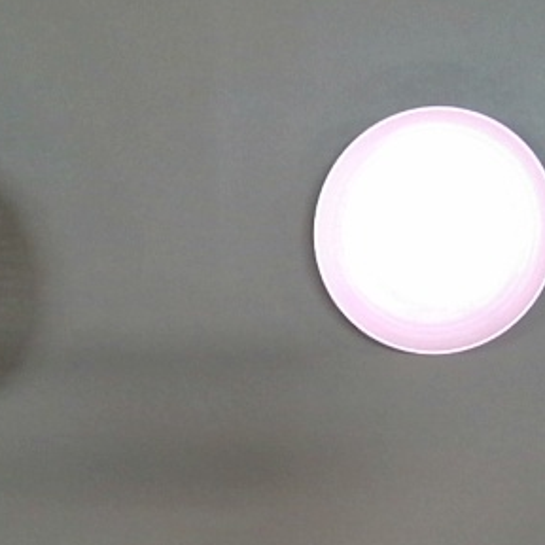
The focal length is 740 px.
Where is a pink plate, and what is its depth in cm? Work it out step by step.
Location: (436, 210)
Endpoints: (436, 106), (436, 352)
Size in the image = 352 - 106 = 246 px
Physical size ≈ 19.7 cm
Depth = focal length × physical size / size in the image = 740 × 19.7 / 246 = 59.3 cm
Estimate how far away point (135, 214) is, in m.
0.620
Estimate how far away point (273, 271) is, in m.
0.625
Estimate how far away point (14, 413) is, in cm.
66.0
